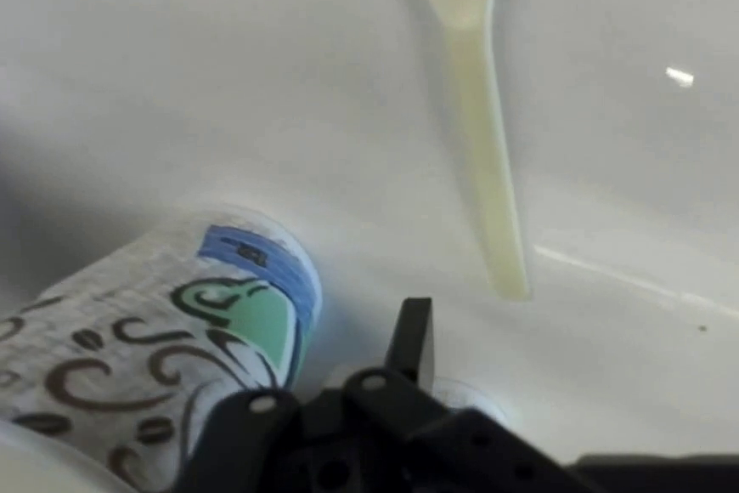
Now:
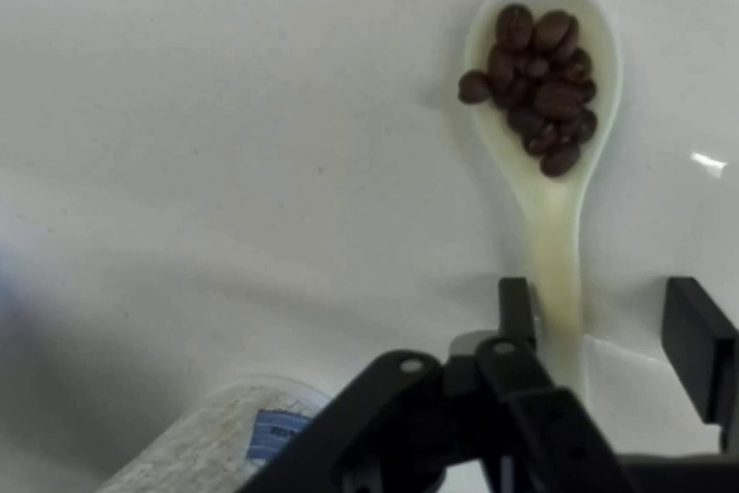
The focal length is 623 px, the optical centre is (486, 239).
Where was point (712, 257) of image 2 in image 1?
[621, 65]
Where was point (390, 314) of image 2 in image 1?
[328, 136]
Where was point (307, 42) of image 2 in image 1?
out of view
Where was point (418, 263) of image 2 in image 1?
[350, 83]
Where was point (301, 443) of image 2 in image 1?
on the gripper
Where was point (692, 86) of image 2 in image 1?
out of view
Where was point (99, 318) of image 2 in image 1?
[59, 152]
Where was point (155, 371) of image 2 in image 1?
[116, 204]
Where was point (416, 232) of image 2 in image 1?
[346, 51]
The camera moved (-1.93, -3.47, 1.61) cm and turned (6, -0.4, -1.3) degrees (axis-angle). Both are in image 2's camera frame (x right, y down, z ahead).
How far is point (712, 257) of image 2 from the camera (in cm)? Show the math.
Same point in image 1: (621, 65)
Lens distortion: small
Corrected for the turn = (621, 65) rotated by (-6, 0.4, 1.3) degrees = (626, 136)
Parallax in y = 136 − 257 = -121 px
Pixels from centre = 136 − 239 = -103 px
Depth = (focal length × move down − pixels from centre × move ahead) / parallax = (623 × (-3.47) − (-103) × 1.61) / (-121) = (-2161.81 − (-165.83)) / (-121) = -1995.98 / (-121) = 16.5 cm
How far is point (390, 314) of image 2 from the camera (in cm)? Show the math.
Same point in image 1: (328, 136)
Lens distortion: small
Corrected for the turn = (328, 136) rotated by (-6, 0.4, 1.3) degrees = (336, 199)
Parallax in y = 199 − 314 = -115 px
Pixels from centre = 199 − 239 = -40 px
Depth = (focal length × move down − pixels from centre × move ahead) / parallax = (623 × (-3.47) − (-40) × 1.61) / (-115) = (-2161.81 − (-64.4)) / (-115) = -2097.41 / (-115) = 18.2 cm
